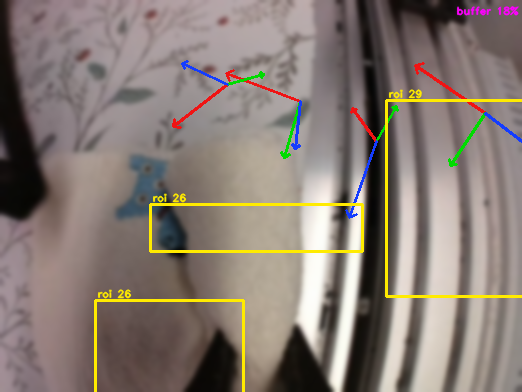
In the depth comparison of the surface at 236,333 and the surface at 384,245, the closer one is the surface at 236,333.
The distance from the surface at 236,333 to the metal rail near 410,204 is 4.0 inches.
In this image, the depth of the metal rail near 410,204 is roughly 5.0 inches.
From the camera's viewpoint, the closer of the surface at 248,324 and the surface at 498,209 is the surface at 248,324.
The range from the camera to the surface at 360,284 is 5.2 inches.
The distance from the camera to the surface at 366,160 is 5.8 inches.
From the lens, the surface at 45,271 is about 4.5 inches away.
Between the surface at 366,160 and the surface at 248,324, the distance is 4.3 inches.
